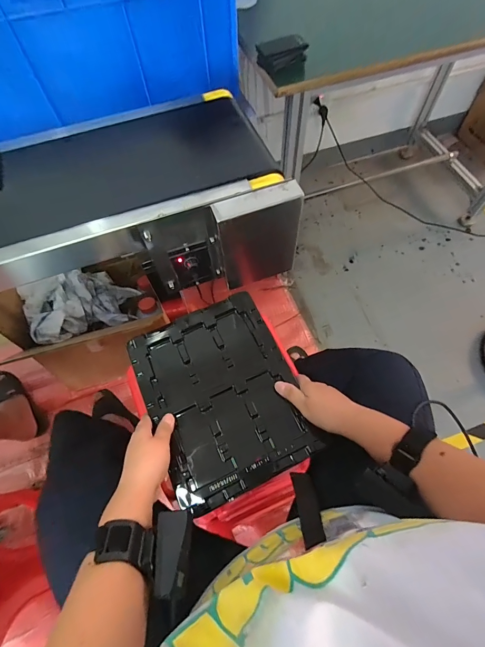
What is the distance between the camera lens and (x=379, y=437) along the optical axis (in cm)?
39.1

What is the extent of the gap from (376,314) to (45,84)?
1136 millimetres

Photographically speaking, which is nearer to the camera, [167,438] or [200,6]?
[167,438]

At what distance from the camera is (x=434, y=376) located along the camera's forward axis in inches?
42.75

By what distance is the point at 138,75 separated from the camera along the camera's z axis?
60.9cm

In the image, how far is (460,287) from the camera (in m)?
1.255

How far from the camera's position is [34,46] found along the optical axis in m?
0.536

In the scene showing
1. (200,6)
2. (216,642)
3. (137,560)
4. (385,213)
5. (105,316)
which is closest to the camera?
(216,642)

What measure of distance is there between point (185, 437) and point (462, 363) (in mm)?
1016

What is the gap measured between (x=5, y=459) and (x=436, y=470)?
1.232 metres

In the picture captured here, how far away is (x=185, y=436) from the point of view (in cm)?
46.1

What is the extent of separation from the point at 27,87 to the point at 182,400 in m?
0.621

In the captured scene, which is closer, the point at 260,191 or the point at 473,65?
the point at 260,191

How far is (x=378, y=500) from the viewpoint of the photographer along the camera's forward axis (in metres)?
0.349

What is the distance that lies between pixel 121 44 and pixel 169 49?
84 millimetres

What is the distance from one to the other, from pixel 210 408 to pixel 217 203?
0.949 ft

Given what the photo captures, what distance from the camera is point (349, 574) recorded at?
0.196m

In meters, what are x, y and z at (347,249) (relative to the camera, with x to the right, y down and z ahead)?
(0.438, -0.306, 1.349)

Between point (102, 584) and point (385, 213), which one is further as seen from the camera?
point (385, 213)

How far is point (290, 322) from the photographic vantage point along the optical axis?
46.74 inches

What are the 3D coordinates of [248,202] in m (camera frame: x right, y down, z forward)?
(0.008, -0.160, 0.428)

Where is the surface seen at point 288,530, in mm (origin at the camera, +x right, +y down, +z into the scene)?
(49, 223, 350)

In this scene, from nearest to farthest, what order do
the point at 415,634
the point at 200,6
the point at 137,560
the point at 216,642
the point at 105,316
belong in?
the point at 415,634
the point at 216,642
the point at 137,560
the point at 200,6
the point at 105,316
